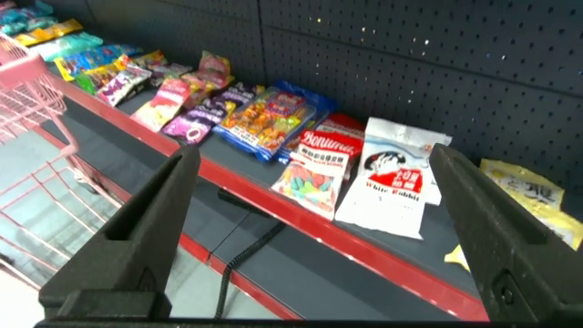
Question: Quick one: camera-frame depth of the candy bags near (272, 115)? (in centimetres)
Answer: 66.0 centimetres

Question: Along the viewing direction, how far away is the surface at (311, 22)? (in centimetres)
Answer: 62.1 centimetres

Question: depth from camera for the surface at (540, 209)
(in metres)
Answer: 0.488 metres

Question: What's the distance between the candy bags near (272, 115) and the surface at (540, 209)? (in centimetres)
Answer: 51.2 centimetres

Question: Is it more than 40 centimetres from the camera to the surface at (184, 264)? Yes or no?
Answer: yes

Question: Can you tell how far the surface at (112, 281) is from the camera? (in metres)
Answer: 0.067 metres

